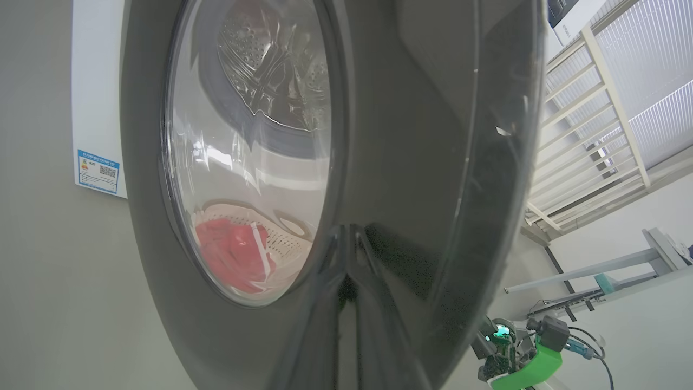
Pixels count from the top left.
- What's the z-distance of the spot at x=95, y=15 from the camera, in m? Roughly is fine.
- 0.28 m, roughly.
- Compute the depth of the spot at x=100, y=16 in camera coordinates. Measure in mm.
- About 284 mm.
